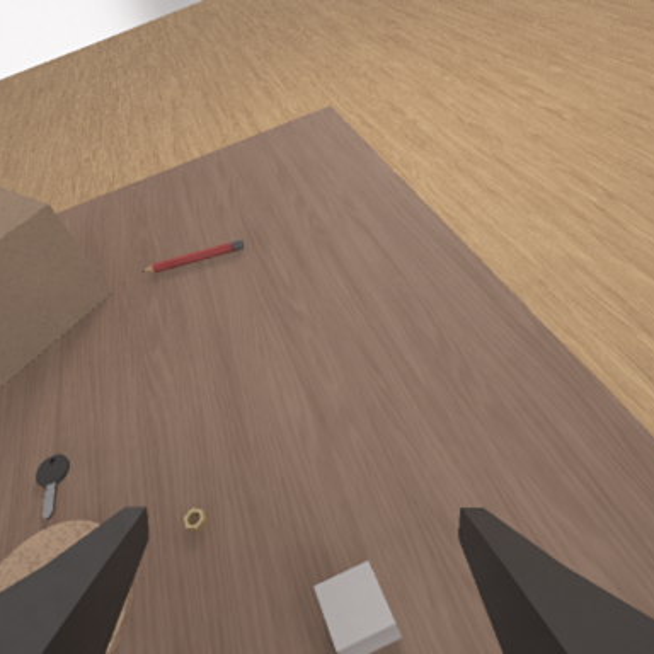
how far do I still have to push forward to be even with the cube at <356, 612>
1.4 inches.

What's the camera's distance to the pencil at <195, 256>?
15.7 inches.

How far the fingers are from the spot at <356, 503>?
4.2 inches.

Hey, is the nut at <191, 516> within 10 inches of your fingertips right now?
Yes.

